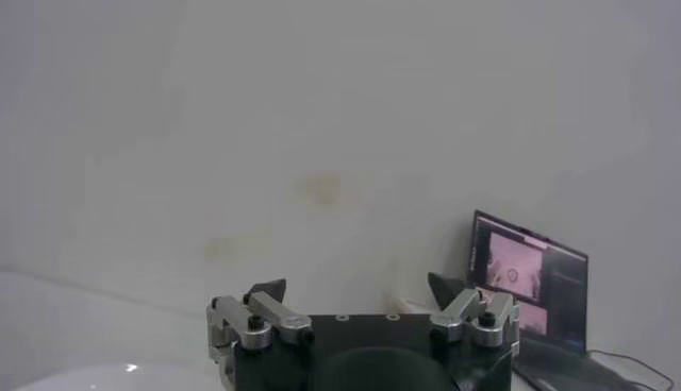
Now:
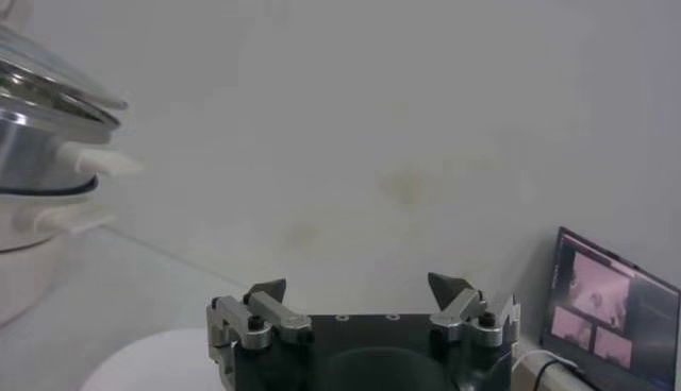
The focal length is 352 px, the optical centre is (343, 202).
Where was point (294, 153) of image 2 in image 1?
[199, 166]
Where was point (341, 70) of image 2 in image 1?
[238, 77]
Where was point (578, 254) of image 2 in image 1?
[493, 234]
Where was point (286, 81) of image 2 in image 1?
[181, 92]
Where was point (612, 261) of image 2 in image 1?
[525, 237]
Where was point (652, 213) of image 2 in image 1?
[558, 187]
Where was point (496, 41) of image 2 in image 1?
[394, 37]
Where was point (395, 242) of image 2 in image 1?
[316, 244]
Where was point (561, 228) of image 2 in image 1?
[476, 212]
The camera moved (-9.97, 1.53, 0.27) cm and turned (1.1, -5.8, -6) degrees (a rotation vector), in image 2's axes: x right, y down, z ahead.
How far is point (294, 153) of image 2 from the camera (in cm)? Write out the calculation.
In image 1: (199, 166)
Lens distortion: small
Corrected for the turn = (199, 166) rotated by (-1.1, 5.8, 6) degrees = (243, 161)
Shift in x = 243 - 294 = -51 px
Pixels from centre = 243 - 343 = -100 px
Depth = (focal length · move right - pixels from centre · move ahead) / shift = (352 · (-9.97) - (-100) · 0.27) / (-51) = (-3509.44 - (-27)) / (-51) = -3482.44 / (-51) = 68.3 cm
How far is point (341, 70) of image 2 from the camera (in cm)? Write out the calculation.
In image 1: (238, 77)
Lens distortion: small
Corrected for the turn = (238, 77) rotated by (-1.1, 5.8, 6) degrees = (289, 79)
Shift in x = 289 - 341 = -52 px
Pixels from centre = 289 - 343 = -54 px
Depth = (focal length · move right - pixels from centre · move ahead) / shift = (352 · (-9.97) - (-54) · 0.27) / (-52) = (-3509.44 - (-14.58)) / (-52) = -3494.86 / (-52) = 67.2 cm
